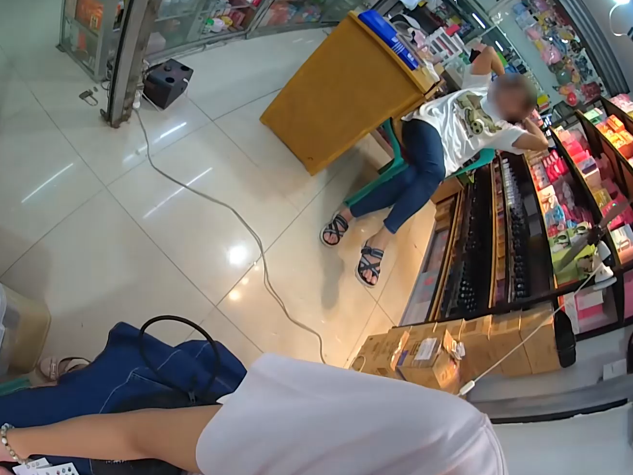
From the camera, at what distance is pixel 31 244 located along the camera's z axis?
635 millimetres

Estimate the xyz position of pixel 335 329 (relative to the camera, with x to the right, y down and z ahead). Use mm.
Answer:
(90, 395, 1252)

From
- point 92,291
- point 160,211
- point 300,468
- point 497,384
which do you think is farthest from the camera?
point 497,384

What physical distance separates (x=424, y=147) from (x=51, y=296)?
4.952ft

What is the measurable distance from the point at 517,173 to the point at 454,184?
0.669 m

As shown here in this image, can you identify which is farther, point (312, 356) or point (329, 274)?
point (329, 274)

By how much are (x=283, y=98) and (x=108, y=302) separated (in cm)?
112.7

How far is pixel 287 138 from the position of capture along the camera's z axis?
58.20 inches

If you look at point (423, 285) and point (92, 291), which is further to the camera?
point (423, 285)

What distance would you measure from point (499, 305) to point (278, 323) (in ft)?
3.168

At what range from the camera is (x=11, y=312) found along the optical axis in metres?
0.366

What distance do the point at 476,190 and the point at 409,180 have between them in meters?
1.292

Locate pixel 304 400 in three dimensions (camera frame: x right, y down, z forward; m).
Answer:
(-0.004, 0.100, 0.164)

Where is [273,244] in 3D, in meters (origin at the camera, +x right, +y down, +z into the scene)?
(-0.176, 0.027, 1.211)

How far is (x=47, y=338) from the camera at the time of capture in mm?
575

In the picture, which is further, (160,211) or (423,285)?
(423,285)

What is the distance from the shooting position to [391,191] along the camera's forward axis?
126.9 cm

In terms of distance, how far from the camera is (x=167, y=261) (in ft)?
2.986

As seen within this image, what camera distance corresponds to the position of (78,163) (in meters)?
0.797

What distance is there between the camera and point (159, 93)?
3.315 feet

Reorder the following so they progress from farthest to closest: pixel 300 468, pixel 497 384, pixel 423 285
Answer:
pixel 423 285 > pixel 497 384 > pixel 300 468

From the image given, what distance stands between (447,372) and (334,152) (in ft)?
3.567

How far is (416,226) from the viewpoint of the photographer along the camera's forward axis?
2.002 metres
